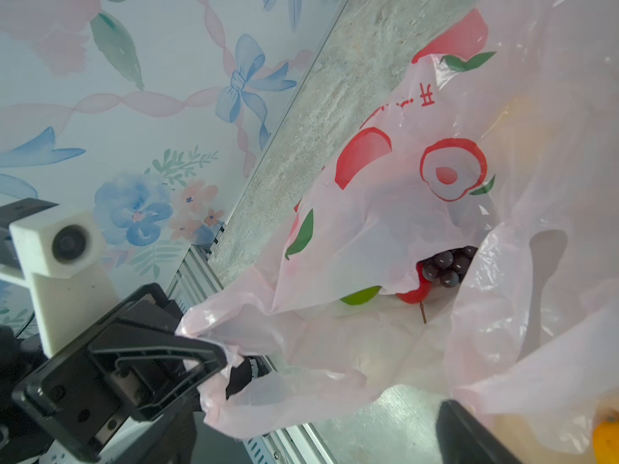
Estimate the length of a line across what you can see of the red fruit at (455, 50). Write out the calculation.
Actual size ≈ 2.7 cm
Endpoints: (442, 33), (463, 60)
Size in pixels = √((463 - 442)² + (60 - 33)²) = 34 px
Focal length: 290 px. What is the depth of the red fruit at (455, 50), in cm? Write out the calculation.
Distance from the camera = focal length × actual size / size in pixels = 290 × 2.7 / 34 = 23.0 cm
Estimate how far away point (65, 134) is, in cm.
41.8
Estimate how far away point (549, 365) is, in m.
0.169
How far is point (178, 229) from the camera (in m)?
0.625
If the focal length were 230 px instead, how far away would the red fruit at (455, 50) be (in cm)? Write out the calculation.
Distance from the camera = focal length × actual size / size in pixels = 230 × 2.7 / 34 = 18.3 cm
